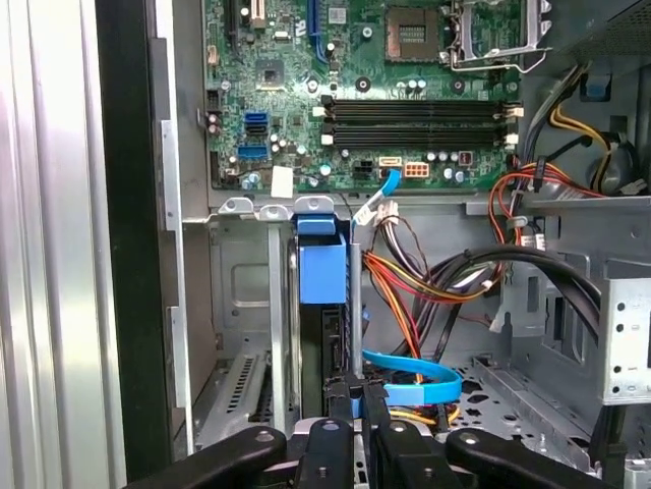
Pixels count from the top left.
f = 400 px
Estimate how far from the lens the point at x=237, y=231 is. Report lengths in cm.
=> about 32.8 cm
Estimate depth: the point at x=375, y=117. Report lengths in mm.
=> about 305 mm
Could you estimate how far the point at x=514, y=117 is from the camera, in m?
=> about 0.303 m
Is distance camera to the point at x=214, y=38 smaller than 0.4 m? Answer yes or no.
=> yes
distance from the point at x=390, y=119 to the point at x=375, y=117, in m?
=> about 0.011 m
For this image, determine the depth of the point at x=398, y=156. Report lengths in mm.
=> about 313 mm
